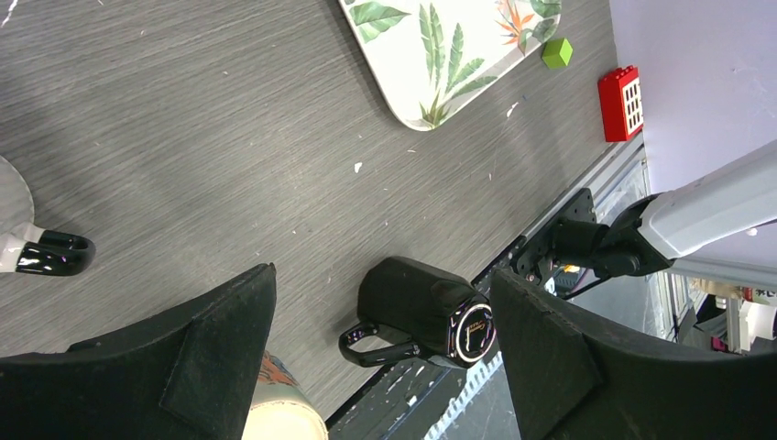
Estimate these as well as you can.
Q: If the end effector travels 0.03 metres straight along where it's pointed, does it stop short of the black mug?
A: Yep
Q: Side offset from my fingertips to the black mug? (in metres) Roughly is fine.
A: Right: 0.03 metres
